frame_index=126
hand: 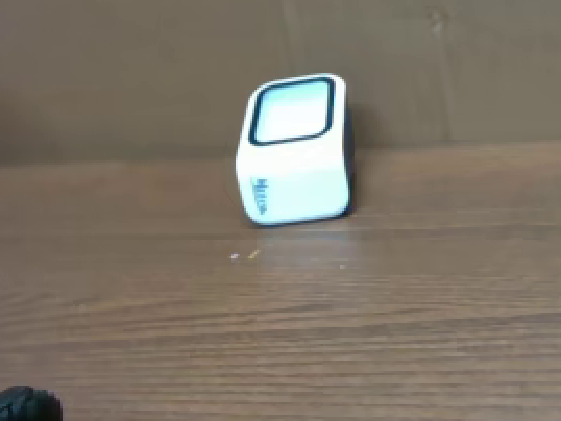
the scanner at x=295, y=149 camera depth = 0.547 m
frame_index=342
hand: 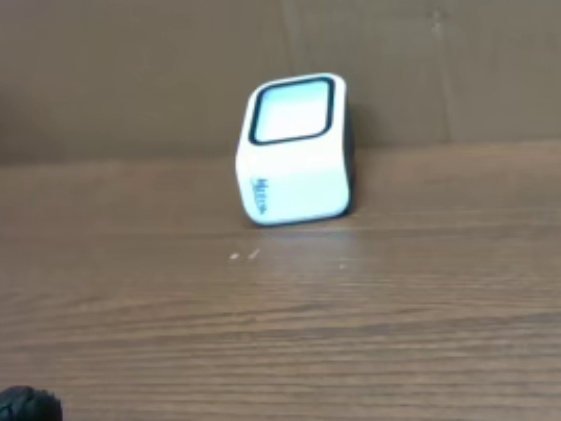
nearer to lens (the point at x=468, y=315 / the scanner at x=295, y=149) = the point at x=468, y=315
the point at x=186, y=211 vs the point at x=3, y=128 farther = the point at x=3, y=128
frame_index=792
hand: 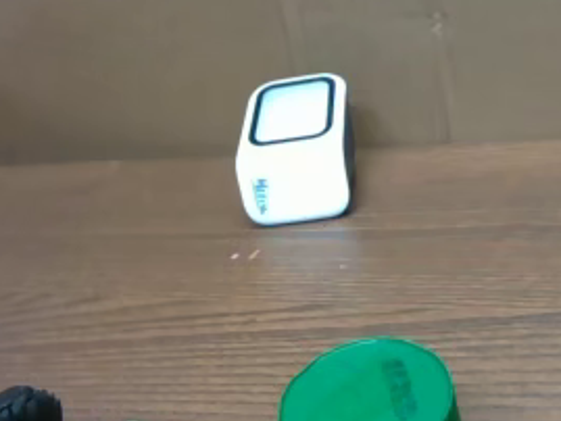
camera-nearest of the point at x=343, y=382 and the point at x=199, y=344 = the point at x=343, y=382
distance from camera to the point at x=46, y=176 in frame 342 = 0.822 m
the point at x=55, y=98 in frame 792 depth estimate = 0.835 m
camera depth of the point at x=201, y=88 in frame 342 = 0.733 m
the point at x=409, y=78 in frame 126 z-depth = 0.620 m
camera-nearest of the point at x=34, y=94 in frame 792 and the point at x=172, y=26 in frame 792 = the point at x=172, y=26 in frame 792
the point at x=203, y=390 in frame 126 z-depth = 0.407 m
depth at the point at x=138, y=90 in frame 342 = 0.772 m
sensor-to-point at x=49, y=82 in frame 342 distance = 0.827 m
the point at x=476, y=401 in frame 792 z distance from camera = 0.339 m
